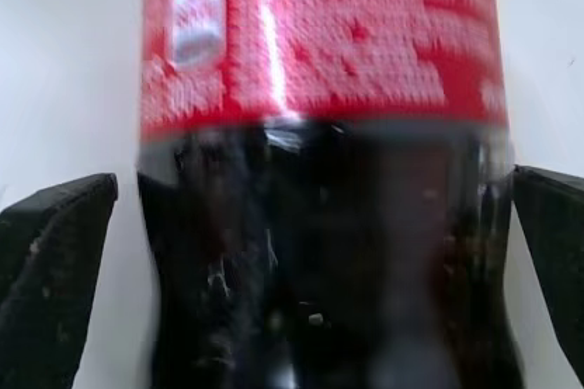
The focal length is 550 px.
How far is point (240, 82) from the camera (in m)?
0.08
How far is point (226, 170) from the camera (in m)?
0.07
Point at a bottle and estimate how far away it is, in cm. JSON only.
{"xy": [324, 153], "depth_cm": 7.0}
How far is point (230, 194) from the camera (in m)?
0.07
